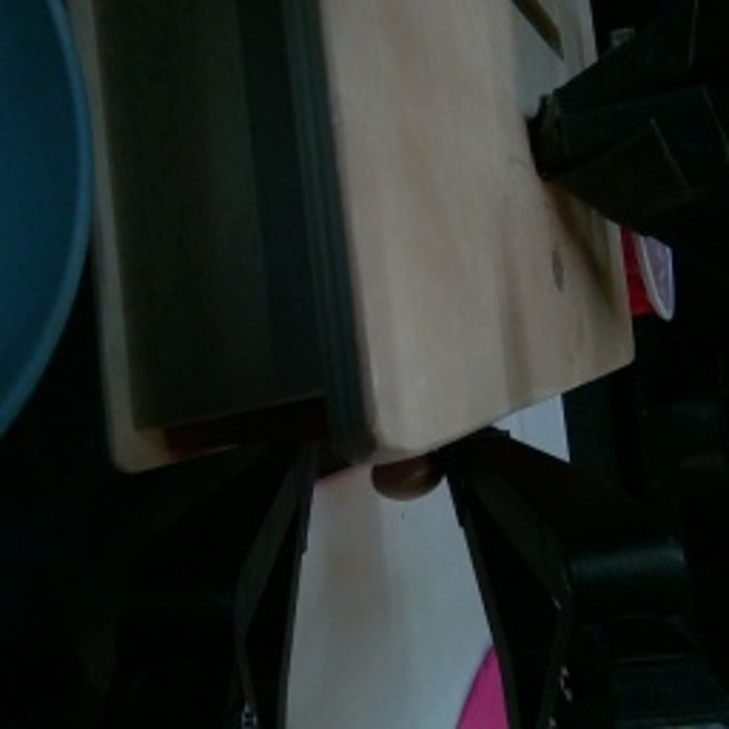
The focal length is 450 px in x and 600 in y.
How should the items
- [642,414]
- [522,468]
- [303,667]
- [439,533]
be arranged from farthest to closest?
[642,414], [439,533], [303,667], [522,468]

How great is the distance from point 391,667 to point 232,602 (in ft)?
0.483

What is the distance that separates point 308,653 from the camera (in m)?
0.164

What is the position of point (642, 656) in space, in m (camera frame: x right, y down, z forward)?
(0.042, 0.033, 0.068)

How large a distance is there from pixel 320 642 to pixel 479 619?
4.67 inches

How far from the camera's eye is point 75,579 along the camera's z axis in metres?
0.112

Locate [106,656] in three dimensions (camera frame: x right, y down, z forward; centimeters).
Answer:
(-6.8, 5.6, 11.4)

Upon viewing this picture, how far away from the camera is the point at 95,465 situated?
0.386 feet

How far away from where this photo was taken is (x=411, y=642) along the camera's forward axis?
206 mm

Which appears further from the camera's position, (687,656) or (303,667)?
(303,667)

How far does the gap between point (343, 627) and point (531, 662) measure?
0.309ft

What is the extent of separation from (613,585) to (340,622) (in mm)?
126

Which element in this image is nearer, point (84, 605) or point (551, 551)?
point (551, 551)

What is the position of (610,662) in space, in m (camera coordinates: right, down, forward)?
(0.037, 0.034, 0.068)

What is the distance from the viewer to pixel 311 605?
16.7 centimetres

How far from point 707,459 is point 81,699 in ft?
2.005

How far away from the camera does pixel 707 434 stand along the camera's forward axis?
503 millimetres

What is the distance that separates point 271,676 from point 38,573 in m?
0.060

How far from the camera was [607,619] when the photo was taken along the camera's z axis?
72 millimetres

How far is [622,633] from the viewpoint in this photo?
0.232 ft

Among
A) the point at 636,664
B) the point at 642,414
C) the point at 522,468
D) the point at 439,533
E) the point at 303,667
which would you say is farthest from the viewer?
the point at 642,414

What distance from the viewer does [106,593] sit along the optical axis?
0.382ft

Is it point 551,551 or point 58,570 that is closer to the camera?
point 551,551
